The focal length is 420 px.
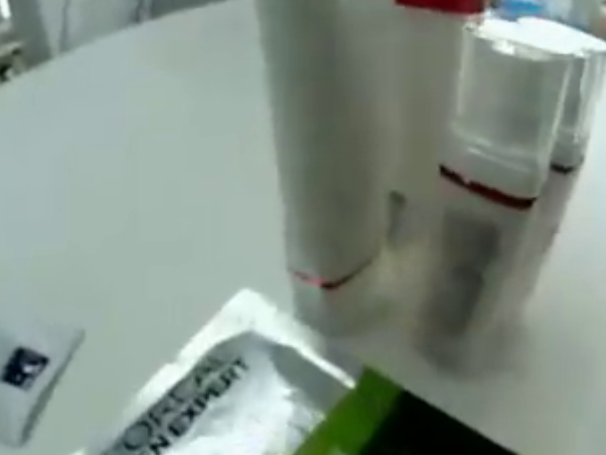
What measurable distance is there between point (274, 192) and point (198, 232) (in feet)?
0.172

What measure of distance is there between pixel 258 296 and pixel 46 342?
0.347 feet

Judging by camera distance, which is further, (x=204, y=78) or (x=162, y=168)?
(x=204, y=78)

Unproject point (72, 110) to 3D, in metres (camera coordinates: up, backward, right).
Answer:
(0.151, -0.437, -0.264)

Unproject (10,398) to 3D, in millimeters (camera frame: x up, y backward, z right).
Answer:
(-69, -145, -132)

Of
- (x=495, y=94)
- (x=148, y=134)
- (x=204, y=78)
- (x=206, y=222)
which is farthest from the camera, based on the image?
(x=204, y=78)

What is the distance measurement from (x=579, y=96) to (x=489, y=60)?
35mm

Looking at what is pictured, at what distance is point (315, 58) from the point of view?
9.6 cm

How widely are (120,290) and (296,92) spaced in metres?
0.142

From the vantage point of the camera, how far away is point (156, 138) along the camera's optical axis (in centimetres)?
33.1

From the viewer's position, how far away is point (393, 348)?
0.534 ft

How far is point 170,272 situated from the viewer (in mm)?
203

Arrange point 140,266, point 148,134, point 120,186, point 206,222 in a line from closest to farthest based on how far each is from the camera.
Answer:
point 140,266, point 206,222, point 120,186, point 148,134

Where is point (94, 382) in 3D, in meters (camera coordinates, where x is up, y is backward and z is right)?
(-0.061, -0.153, -0.088)

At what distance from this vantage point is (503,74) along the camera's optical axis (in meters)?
0.087

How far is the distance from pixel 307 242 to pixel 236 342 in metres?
0.059

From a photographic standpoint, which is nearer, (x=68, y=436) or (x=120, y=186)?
(x=68, y=436)

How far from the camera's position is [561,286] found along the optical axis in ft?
0.613

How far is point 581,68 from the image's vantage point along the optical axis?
0.093m

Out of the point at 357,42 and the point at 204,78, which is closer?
the point at 357,42

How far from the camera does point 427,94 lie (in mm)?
134

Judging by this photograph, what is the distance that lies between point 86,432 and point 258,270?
107 millimetres

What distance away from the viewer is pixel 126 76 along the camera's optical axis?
509mm
